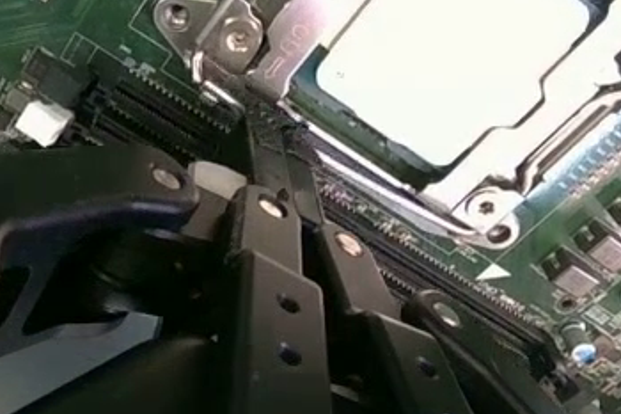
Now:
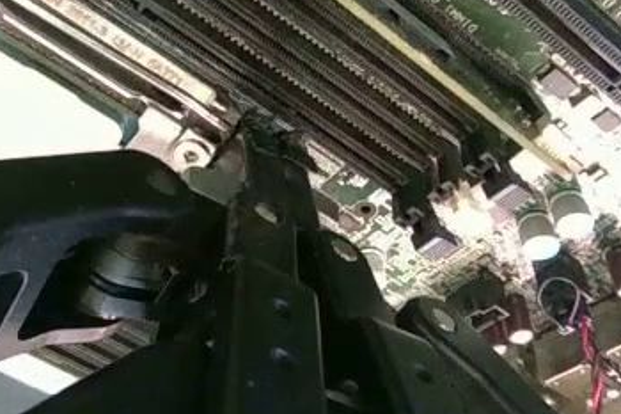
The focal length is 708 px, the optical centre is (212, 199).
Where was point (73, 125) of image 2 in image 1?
[533, 19]
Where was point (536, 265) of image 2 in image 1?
out of view
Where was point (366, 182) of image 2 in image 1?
out of view
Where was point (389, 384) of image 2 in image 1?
on the gripper
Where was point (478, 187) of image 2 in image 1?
out of view
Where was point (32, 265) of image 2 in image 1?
on the gripper
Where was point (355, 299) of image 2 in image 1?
on the gripper
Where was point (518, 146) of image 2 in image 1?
out of view
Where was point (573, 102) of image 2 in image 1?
out of view
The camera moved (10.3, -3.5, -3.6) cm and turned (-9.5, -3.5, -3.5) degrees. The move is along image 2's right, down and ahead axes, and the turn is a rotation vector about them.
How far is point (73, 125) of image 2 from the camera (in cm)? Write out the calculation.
Match in image 1: (533, 19)
Lens distortion: small
Corrected for the turn = (533, 19) rotated by (9.5, 3.5, 3.5) degrees = (623, -97)
Shift in x = 623 - 73 = 550 px
Pixels from centre = 623 - 212 = 411 px
Depth = (focal length * move right - pixels from centre * move ahead) / shift = (708 * 10.3 - 411 * (-3.6)) / 550 = (7292.4 - (-1479.6)) / 550 = 8772 / 550 = 15.9 cm
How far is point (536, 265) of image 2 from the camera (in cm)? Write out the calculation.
Match in image 1: out of view, so can't triangulate
Depth: about 17.6 cm
